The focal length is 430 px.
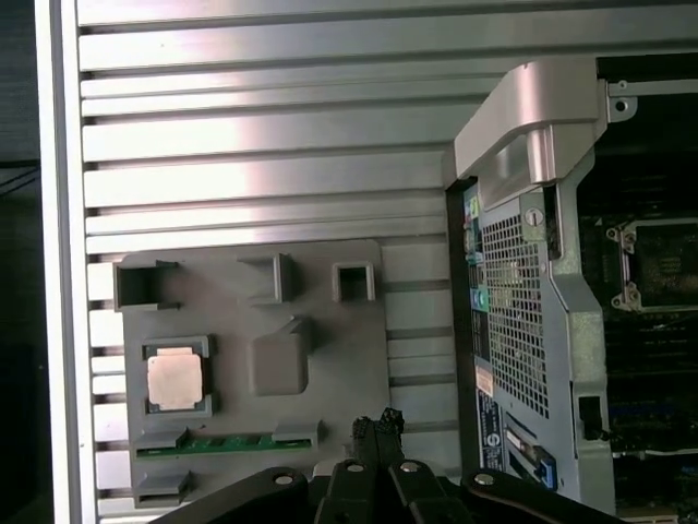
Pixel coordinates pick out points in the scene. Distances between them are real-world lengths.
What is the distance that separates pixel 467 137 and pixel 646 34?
0.230 metres

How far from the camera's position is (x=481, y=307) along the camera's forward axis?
0.326m

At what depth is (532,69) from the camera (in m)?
0.203

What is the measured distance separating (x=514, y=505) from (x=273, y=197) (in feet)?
1.028

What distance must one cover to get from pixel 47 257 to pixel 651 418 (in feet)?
1.653

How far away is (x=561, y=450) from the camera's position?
0.210 meters

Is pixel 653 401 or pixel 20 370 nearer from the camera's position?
pixel 653 401

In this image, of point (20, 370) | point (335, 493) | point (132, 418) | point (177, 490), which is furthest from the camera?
point (20, 370)

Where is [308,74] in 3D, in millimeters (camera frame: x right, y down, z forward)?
(-34, -167, 372)

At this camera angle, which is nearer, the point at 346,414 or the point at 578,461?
the point at 578,461

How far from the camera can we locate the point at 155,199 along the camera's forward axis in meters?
0.369

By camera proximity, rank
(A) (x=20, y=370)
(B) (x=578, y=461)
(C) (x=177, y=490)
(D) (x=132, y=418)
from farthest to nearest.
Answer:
(A) (x=20, y=370), (D) (x=132, y=418), (C) (x=177, y=490), (B) (x=578, y=461)

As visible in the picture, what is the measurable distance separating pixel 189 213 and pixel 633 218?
1.211 feet

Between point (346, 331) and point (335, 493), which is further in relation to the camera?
point (346, 331)

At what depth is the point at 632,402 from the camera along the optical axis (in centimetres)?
34.5

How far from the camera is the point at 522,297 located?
24.9 centimetres

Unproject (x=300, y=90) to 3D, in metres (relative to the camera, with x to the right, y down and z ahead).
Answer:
(-0.041, -0.153, 0.372)

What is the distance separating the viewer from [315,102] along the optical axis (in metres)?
0.372

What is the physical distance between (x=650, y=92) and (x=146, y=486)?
416 mm

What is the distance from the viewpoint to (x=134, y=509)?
1.184 ft

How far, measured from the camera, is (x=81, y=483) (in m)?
0.362

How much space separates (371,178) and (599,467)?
0.852 feet

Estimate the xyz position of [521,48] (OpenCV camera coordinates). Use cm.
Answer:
(15.1, -19.0, 37.1)
